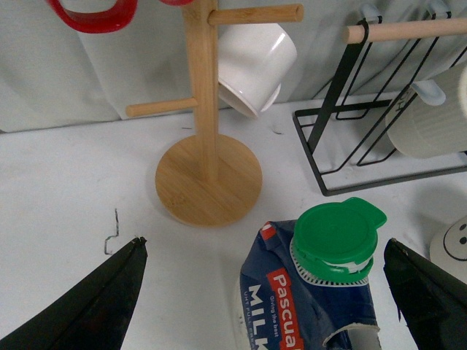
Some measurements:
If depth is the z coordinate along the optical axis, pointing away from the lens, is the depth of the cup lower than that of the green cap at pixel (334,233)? No
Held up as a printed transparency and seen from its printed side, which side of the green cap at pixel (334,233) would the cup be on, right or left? Left
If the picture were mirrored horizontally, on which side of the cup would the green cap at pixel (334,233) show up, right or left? Left
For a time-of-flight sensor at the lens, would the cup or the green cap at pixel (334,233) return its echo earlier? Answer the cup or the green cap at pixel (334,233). The green cap
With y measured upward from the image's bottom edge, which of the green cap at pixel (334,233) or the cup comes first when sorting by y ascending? The green cap
